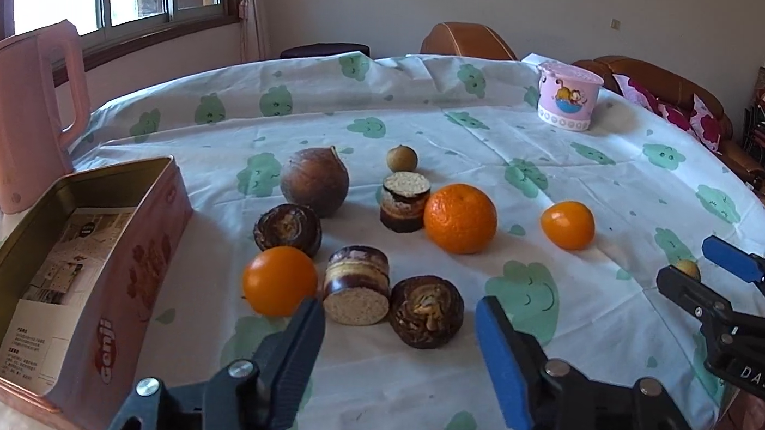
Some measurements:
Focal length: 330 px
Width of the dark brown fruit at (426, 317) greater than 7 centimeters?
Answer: No
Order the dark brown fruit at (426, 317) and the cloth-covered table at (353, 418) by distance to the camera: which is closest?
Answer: The cloth-covered table
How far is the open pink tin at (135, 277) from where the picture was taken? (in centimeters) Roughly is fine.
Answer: ~14 centimeters
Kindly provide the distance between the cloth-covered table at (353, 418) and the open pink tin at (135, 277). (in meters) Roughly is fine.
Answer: ~0.14 meters
